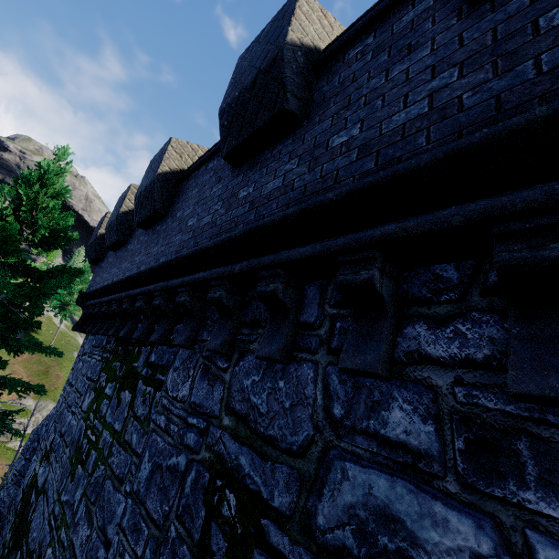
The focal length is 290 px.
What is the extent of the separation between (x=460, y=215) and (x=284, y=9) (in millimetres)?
3734

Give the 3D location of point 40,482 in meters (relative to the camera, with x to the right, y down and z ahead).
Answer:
(-6.05, 5.15, 7.50)

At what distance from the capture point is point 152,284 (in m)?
5.61

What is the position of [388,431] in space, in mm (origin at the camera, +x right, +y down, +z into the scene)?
(711, 988, 1905)

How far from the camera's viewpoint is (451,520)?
5.00 feet

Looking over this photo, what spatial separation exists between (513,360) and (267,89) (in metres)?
3.46

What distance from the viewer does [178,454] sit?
3539 mm

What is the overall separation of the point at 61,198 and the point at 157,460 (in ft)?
37.5

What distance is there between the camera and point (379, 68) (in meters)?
2.59

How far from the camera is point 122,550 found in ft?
12.0

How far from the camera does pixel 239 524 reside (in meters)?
2.50

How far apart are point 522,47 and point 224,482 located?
3.97 m

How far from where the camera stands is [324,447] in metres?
2.19

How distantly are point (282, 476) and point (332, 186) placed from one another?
7.89 feet

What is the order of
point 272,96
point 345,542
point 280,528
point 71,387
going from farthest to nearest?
point 71,387 > point 272,96 > point 280,528 > point 345,542

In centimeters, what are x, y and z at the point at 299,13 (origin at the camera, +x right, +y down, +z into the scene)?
(23, -314, 342)

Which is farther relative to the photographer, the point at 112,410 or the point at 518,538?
the point at 112,410

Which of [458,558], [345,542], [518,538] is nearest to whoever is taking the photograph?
[518,538]

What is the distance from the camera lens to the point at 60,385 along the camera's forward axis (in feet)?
142

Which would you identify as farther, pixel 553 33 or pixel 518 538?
pixel 553 33

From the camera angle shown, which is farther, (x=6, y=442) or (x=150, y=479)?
(x=6, y=442)

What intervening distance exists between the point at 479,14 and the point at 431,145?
1.04 m

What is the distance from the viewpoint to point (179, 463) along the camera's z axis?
346 cm
